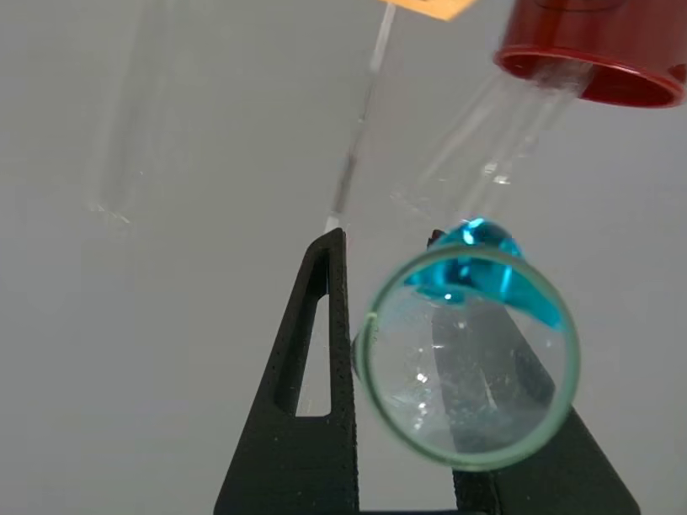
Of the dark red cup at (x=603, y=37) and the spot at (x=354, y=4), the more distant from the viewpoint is the spot at (x=354, y=4).
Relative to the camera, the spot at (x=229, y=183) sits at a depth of 0.399 meters.
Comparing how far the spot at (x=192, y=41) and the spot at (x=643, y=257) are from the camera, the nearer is the spot at (x=192, y=41).
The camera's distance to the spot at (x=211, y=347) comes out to 0.425 meters.
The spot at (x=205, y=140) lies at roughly 0.390 meters from the camera.
